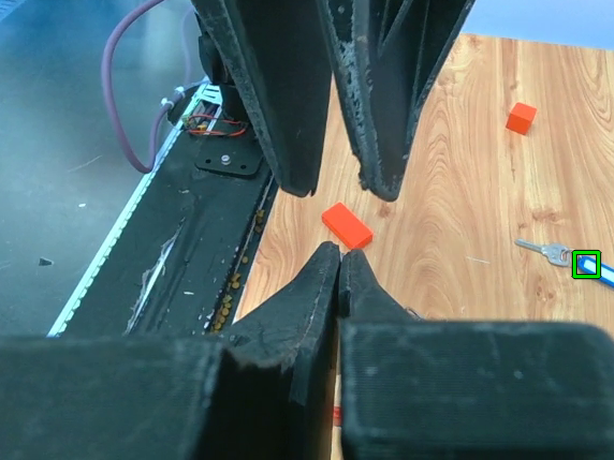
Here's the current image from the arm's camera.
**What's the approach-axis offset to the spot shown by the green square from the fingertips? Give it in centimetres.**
~15 cm

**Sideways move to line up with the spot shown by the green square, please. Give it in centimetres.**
Right by 22 cm

